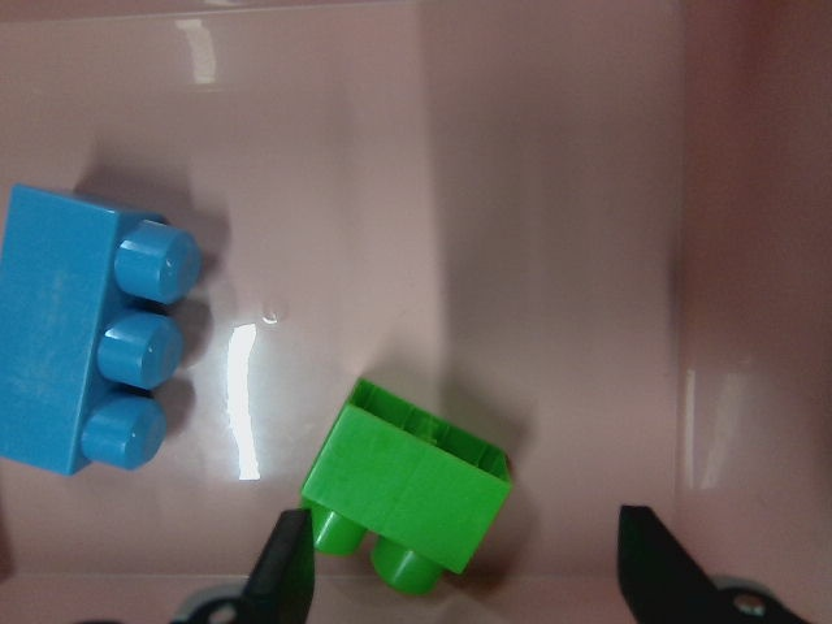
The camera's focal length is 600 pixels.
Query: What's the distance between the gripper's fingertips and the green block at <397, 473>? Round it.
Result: 5 centimetres
